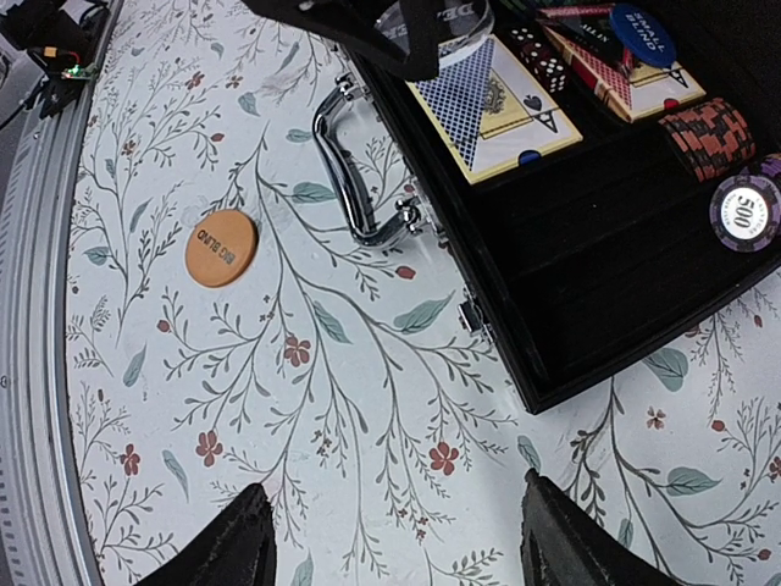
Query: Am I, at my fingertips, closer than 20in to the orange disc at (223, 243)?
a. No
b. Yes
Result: b
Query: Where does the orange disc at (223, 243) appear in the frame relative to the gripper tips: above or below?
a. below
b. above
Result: b
